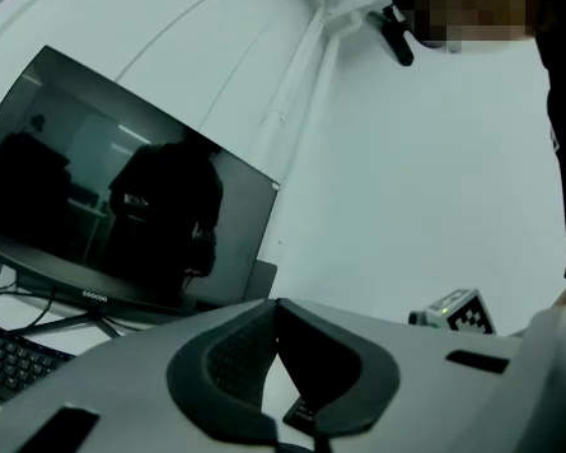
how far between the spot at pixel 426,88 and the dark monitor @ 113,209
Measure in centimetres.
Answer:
Around 140 centimetres, point to point.
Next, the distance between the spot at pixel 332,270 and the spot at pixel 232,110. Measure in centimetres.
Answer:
Around 80 centimetres, point to point.
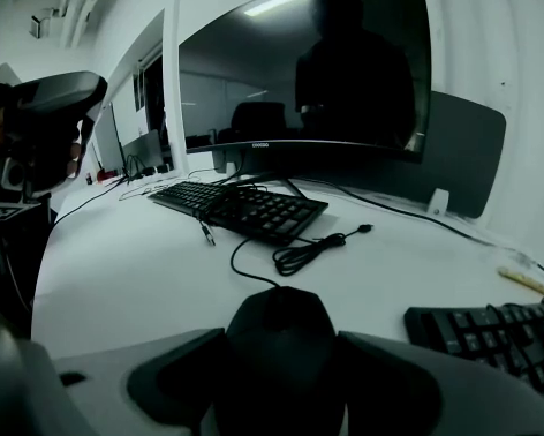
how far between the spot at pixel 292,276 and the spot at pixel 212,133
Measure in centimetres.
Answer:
Around 45 centimetres, point to point.
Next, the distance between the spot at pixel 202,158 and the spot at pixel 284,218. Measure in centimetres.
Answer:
Around 73 centimetres, point to point.
